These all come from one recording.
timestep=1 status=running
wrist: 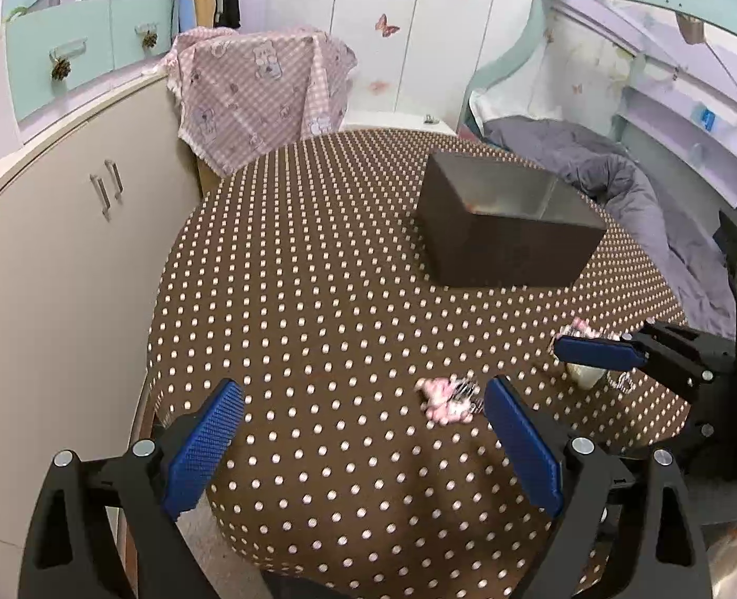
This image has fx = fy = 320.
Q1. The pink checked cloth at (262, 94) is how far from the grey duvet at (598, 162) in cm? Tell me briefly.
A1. It comes to 122.0 centimetres.

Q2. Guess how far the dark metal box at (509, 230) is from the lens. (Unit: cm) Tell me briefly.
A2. About 19.6 centimetres.

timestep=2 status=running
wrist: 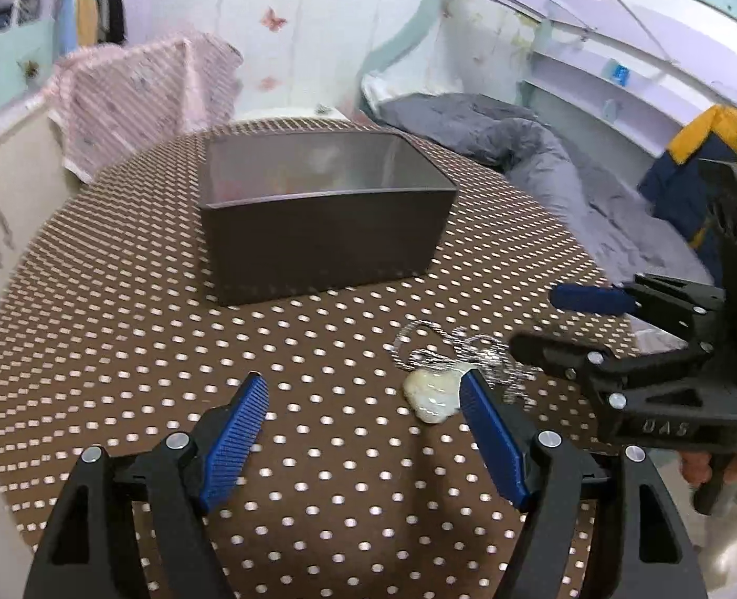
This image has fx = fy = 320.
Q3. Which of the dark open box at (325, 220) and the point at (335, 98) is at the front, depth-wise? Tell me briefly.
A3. The dark open box at (325, 220), by the look of it.

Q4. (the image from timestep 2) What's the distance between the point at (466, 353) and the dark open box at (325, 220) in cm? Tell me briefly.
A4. Roughly 10.6 centimetres in a straight line.

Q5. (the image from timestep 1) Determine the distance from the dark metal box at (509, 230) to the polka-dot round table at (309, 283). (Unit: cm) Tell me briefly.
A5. About 13.8 centimetres.

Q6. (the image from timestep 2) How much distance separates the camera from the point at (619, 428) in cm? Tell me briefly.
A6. Maybe 8.3 centimetres.

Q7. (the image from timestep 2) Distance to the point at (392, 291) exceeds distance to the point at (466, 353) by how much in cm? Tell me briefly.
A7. 2.7 centimetres farther.

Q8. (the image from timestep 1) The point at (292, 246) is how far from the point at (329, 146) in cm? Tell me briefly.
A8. Estimated: 20.3 centimetres.

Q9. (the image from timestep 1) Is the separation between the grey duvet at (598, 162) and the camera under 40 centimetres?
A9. no

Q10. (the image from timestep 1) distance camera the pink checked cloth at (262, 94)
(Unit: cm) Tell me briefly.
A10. About 80.2 centimetres from the camera.

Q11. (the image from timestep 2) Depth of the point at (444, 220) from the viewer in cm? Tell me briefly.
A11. The point at (444, 220) sits about 18.7 centimetres away.

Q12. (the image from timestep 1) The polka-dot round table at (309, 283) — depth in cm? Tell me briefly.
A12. The camera is 21.9 centimetres from the polka-dot round table at (309, 283).

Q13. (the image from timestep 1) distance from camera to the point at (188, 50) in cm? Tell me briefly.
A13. Somewhere near 64.7 centimetres.

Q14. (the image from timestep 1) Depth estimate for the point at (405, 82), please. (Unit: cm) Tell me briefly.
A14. Maybe 140.3 centimetres.

